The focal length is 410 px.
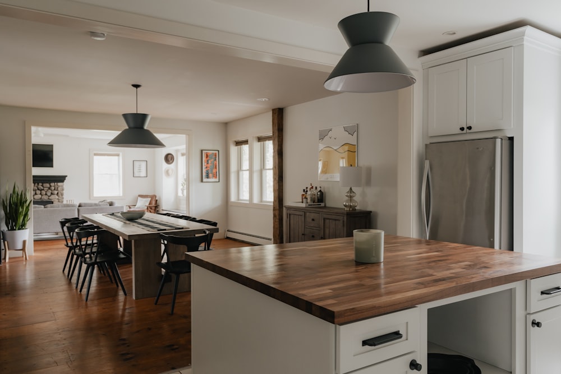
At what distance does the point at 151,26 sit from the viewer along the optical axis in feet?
9.70

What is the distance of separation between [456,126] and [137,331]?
3.52m

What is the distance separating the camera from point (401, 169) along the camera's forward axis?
445 centimetres

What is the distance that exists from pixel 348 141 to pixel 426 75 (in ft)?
5.96

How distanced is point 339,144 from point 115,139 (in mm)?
3131

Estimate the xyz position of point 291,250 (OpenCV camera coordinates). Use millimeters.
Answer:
(62, 357, 2324)

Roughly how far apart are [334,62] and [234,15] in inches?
41.3

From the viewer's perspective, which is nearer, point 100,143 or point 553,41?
point 553,41

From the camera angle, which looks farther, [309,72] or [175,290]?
[309,72]

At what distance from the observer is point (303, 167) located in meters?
7.07

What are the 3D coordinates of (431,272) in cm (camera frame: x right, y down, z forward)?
(63, 36, 173)

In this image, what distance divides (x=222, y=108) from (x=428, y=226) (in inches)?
181

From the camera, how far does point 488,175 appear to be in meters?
3.67

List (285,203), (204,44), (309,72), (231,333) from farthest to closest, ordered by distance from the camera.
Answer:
1. (285,203)
2. (309,72)
3. (204,44)
4. (231,333)

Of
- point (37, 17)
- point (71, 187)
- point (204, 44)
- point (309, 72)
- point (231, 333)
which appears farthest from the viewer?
point (71, 187)

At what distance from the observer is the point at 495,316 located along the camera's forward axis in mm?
1874

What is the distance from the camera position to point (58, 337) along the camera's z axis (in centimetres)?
341

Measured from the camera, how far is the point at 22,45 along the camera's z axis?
4.07 metres

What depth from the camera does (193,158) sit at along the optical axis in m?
9.05

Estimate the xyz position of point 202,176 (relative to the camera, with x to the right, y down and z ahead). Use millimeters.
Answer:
(-1726, -224, 9164)

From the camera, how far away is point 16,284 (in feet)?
17.2

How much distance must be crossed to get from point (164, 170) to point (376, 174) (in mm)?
9367

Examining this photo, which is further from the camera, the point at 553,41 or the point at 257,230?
the point at 257,230
